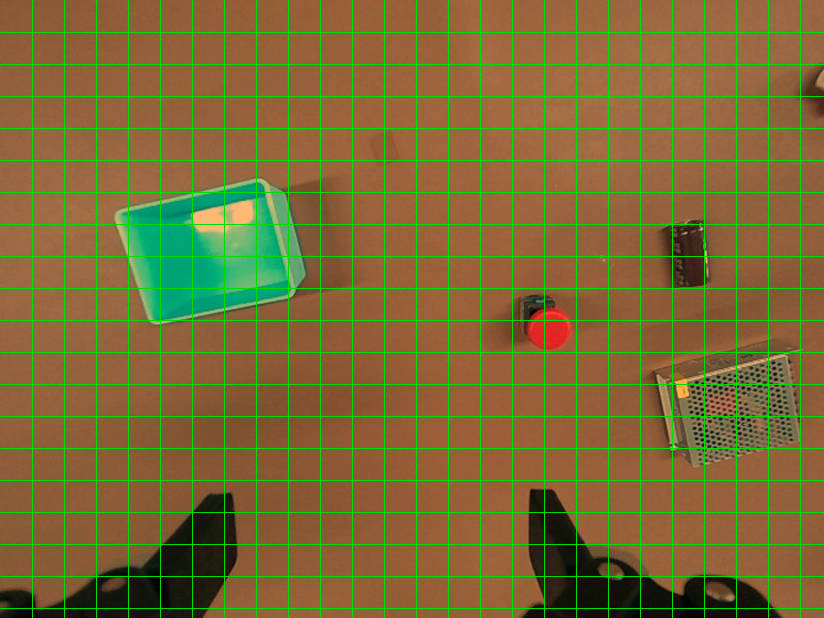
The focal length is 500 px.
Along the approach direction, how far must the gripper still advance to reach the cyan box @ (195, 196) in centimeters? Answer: 29
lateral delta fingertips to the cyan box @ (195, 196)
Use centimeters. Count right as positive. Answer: -19
